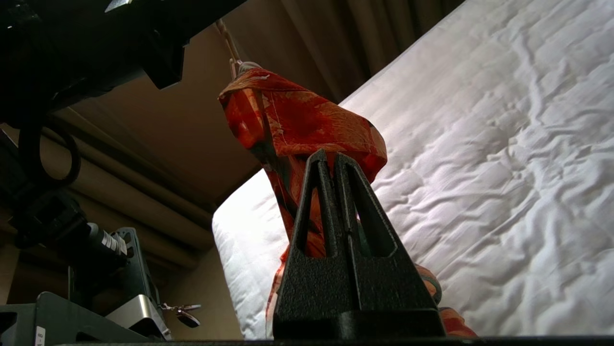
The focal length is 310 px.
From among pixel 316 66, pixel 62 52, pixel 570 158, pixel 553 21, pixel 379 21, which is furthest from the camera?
pixel 316 66

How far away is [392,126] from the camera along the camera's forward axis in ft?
2.705

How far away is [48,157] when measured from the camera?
46.11 inches

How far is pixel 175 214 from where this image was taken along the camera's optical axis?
1574mm

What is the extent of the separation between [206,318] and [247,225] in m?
0.883

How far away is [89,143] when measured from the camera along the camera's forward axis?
128.6cm

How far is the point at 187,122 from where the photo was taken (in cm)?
154.9

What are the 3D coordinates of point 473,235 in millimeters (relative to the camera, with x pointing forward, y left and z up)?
(582, -317, -119)

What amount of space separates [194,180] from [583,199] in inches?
63.15

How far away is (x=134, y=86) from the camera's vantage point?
135.7 cm

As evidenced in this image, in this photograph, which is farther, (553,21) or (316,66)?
(316,66)

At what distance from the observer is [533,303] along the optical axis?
19.04 inches

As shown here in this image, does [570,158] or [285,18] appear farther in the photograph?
[285,18]

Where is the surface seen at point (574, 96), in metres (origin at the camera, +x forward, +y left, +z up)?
(0.638, -0.564, 0.162)

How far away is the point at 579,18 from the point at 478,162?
1.514ft

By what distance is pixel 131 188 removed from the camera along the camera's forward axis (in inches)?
55.11

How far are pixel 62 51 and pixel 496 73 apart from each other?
86.3 centimetres

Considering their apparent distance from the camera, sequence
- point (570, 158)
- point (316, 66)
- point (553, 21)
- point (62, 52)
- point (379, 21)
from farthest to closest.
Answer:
point (316, 66)
point (379, 21)
point (553, 21)
point (570, 158)
point (62, 52)

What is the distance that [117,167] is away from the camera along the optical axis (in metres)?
1.374

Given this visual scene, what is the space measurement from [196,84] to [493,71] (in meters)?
1.265

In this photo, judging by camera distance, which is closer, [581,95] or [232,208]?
[581,95]

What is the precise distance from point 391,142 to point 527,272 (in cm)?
40.8

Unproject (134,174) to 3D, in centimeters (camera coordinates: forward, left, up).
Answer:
(143.7, 81.5, -0.3)
